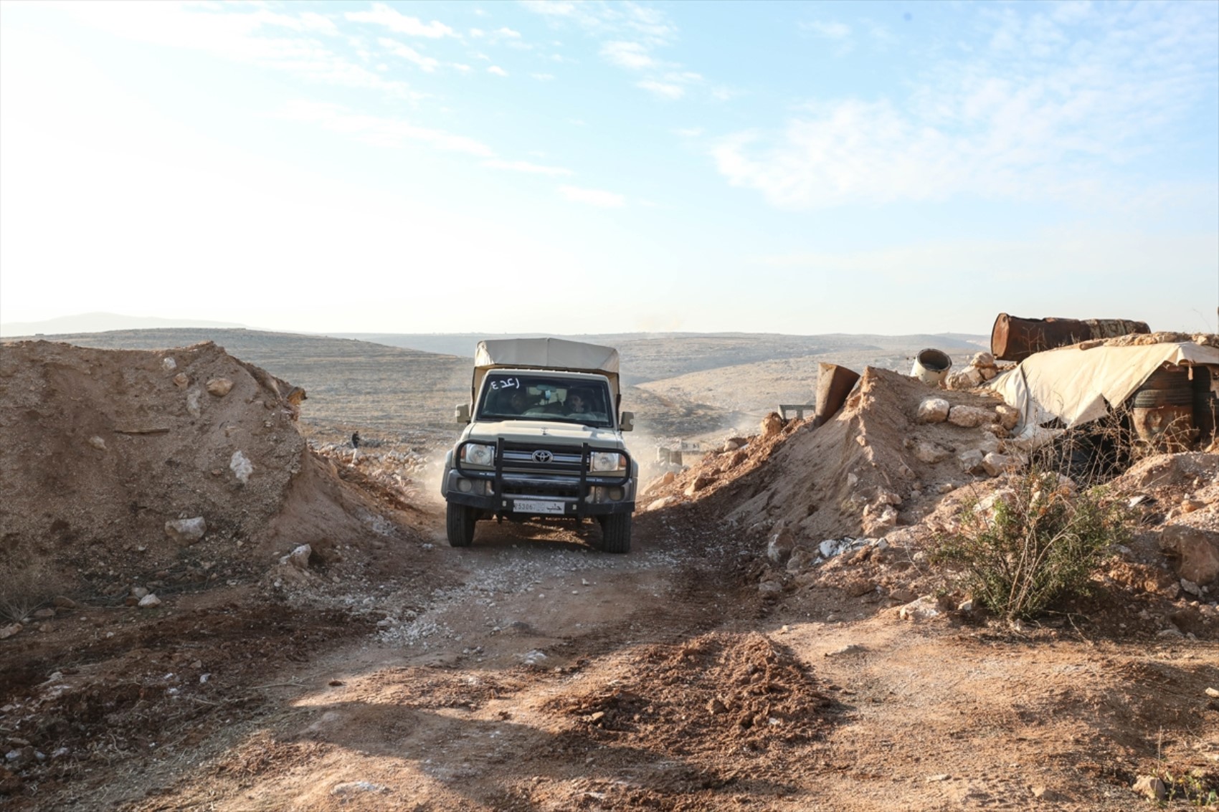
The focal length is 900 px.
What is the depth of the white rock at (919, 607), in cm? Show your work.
Edges: (898, 616), (941, 610)
Physical span ≈ 31.9 cm
Span in pixels = √((941 − 898)² + (616 − 610)²) = 43 px
Distance = focal length × physical span ÷ span in pixels = 900 × 31.9 ÷ 43 = 667.7 cm
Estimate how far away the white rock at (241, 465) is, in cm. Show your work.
Edges: (231, 456), (250, 477)
Physical span ≈ 27.8 cm
Span in pixels = √((250 − 231)² + (477 − 456)²) = 28 px
Distance = focal length × physical span ÷ span in pixels = 900 × 27.8 ÷ 28 = 893.6 cm
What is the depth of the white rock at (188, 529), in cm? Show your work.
Edges: (165, 532), (206, 527)
Physical span ≈ 37.4 cm
Span in pixels = √((206 − 165)² + (532 − 527)²) = 41 px
Distance = focal length × physical span ÷ span in pixels = 900 × 37.4 ÷ 41 = 821.0 cm
